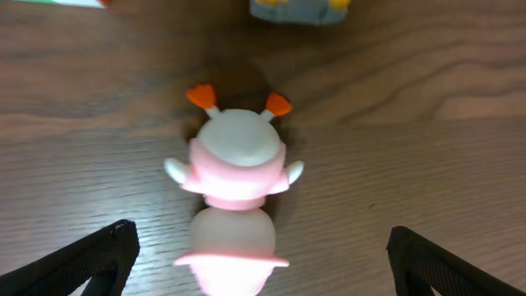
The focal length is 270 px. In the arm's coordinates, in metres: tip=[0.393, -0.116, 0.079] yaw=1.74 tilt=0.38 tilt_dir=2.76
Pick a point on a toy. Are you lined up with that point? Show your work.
Toy: at (234, 172)
Spot straight below the gripper: (241, 202)
Offset right in the image ≈ -0.004 m
Offset up in the image ≈ 0.017 m
Image right, in the arm's axes = (cos(yaw), sin(yaw)) = (cos(1.74), sin(1.74)) = (-0.168, 0.986)
Image up, in the arm's axes = (-sin(yaw), cos(yaw)) = (-0.986, -0.168)
Move = offset right × image right + offset up × image up = -0.004 × (-0.168, 0.986) + 0.017 × (-0.986, -0.168) = (-0.016, -0.007) m
Target = tip + move = (0.393, -0.116) + (-0.016, -0.007) = (0.377, -0.123) m
Length of the move = √((-0.016)² + (-0.007)²) = 0.017 m
Lined up (within 0.02 m)? 0.017 < 0.02, so yes
